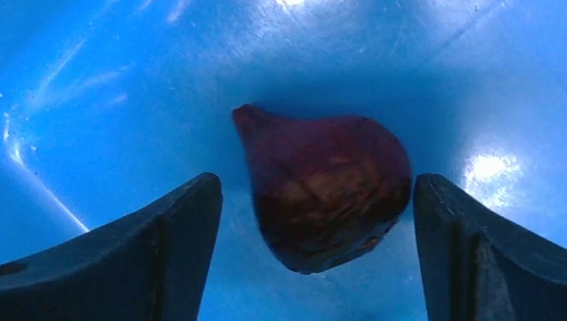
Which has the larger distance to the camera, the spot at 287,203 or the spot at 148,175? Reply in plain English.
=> The spot at 148,175 is deeper.
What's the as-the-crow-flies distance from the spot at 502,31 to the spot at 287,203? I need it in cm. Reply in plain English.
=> About 8.9 cm.
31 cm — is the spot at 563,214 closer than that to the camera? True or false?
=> True
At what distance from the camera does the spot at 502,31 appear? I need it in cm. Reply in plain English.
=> I'd estimate 14.7 cm.
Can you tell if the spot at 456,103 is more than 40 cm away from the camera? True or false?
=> False
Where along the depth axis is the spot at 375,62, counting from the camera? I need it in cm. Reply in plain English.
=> 15.9 cm or so.
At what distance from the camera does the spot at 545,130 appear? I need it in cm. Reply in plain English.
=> I'd estimate 15.5 cm.
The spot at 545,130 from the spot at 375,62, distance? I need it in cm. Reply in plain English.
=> ~6.2 cm
